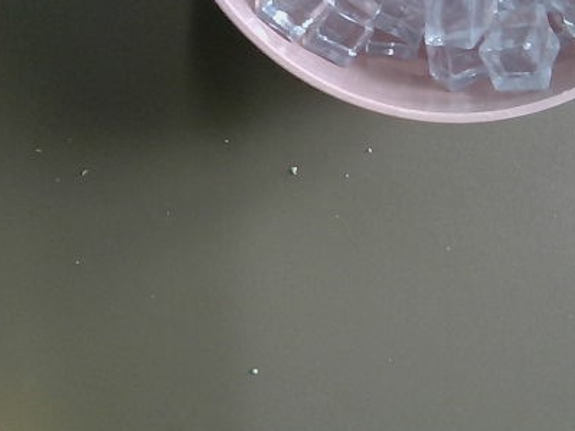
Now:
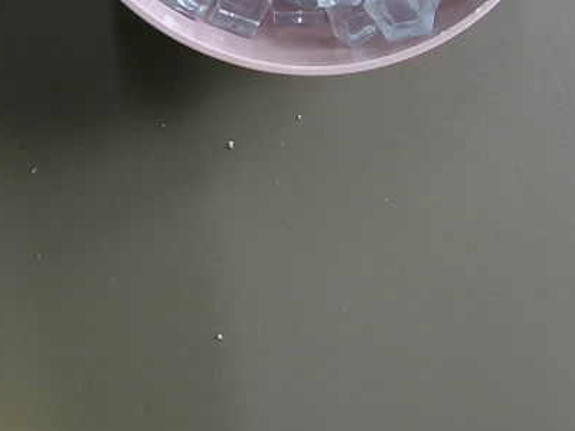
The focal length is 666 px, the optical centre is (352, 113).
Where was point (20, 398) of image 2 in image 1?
[36, 411]
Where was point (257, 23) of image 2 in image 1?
[350, 52]
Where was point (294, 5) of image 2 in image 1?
[393, 37]
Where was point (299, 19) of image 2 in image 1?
[390, 51]
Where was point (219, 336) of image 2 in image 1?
[254, 370]
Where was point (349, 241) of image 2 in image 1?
[404, 288]
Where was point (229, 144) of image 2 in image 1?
[293, 170]
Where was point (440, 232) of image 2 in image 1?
[501, 292]
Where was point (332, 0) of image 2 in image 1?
[440, 39]
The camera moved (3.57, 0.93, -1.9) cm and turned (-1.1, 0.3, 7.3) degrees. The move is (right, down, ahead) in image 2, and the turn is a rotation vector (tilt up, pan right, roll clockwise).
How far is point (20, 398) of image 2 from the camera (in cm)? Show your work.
Match in image 1: (36, 411)
Lens distortion: small
Corrected for the turn = (36, 411) rotated by (1.1, -0.3, -7.3) degrees = (74, 434)
Parallax in x = 74 - 20 = 54 px
Pixels from centre = 74 - 352 = -278 px
Depth = (focal length * move right - pixels from centre * move ahead) / parallax = (666 * 3.57 - (-278) * (-1.9)) / 54 = (2377.62 - 528.2) / 54 = 1849.42 / 54 = 34.2 cm
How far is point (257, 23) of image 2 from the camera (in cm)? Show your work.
Match in image 1: (350, 52)
Lens distortion: small
Corrected for the turn = (350, 52) rotated by (1.1, -0.3, -7.3) degrees = (338, 40)
Parallax in x = 338 - 257 = 81 px
Pixels from centre = 338 - 352 = -14 px
Depth = (focal length * move right - pixels from centre * move ahead) / parallax = (666 * 3.57 - (-14) * (-1.9)) / 81 = (2377.62 - 26.6) / 81 = 2351.02 / 81 = 29.0 cm
